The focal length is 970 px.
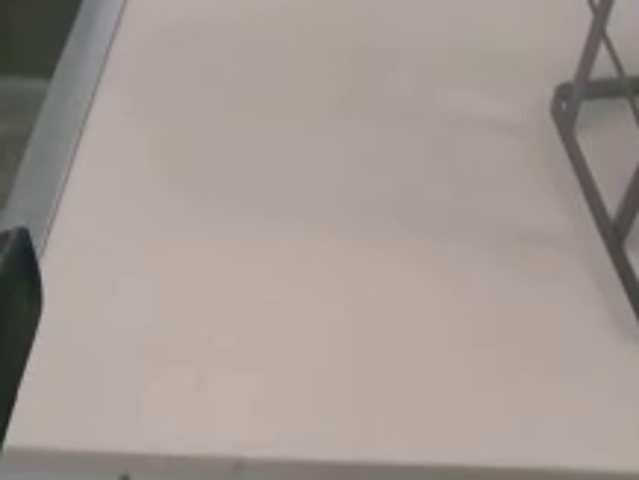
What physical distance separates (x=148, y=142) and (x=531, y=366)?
0.185 meters

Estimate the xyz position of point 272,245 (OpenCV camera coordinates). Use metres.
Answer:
(-0.019, 0.003, 0.377)

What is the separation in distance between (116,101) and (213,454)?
0.584ft

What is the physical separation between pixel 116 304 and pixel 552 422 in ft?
0.544

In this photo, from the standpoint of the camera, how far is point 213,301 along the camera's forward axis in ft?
1.188

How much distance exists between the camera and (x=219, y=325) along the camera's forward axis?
35.6cm

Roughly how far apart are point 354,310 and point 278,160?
80 millimetres

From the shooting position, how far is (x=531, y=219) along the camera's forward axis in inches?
15.28

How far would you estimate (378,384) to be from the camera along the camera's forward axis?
1.125 feet

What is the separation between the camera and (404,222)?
1.263ft

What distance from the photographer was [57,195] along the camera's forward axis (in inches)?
15.51

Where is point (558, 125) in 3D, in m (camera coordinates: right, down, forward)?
(0.104, -0.049, 0.422)

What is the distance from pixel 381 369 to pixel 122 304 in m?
0.100

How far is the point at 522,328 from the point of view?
0.358 meters

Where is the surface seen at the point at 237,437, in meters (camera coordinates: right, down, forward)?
(-0.029, 0.069, 0.329)

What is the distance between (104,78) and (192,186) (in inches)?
3.23

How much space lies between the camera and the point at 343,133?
414mm

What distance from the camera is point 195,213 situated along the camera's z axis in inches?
15.23
